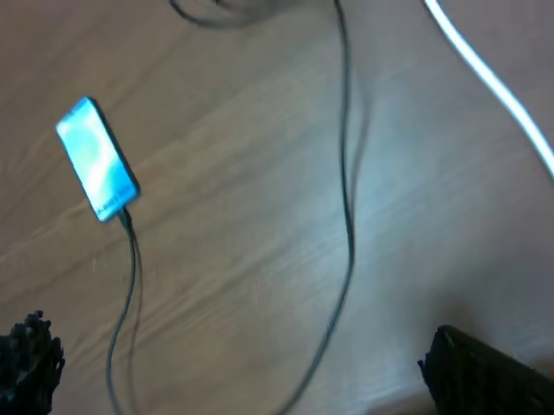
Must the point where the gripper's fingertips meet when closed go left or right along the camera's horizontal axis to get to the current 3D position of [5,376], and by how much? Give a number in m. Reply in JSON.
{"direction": "left", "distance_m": 0.045}

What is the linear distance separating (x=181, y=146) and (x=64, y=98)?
0.699ft

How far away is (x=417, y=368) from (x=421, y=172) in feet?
0.602

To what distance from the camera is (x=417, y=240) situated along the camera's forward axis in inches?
14.18

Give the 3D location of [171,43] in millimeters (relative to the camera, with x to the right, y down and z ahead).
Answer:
(-130, -201, 448)

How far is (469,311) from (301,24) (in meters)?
0.324

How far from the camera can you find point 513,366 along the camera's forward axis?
7.5 centimetres

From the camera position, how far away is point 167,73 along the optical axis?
450 mm

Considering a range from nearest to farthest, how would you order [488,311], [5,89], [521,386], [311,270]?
[521,386], [488,311], [311,270], [5,89]

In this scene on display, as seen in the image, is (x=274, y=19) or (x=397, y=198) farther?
(x=274, y=19)

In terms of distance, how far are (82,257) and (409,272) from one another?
1.350ft

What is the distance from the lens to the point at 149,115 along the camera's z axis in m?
0.458

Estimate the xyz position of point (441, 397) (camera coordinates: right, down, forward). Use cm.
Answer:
(4.0, 4.6, 9.3)

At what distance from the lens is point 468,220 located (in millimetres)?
347

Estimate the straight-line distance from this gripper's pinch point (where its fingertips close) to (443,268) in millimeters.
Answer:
304

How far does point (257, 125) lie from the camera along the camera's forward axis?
0.411m

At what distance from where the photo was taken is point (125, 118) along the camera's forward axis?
47.0 cm

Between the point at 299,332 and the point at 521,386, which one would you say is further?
the point at 299,332

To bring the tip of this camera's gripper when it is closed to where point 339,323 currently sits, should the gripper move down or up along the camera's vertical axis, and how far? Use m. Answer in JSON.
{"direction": "down", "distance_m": 0.082}

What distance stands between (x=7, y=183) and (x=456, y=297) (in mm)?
617

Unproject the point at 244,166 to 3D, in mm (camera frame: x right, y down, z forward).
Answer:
(-37, -46, 417)

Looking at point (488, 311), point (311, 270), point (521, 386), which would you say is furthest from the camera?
point (311, 270)

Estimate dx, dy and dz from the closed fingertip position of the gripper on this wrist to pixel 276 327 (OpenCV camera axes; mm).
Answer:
(6, 95, 309)

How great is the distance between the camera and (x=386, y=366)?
36.8 centimetres

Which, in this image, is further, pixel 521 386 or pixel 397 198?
pixel 397 198

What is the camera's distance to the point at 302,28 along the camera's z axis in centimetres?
39.6

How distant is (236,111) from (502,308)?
1.056 feet
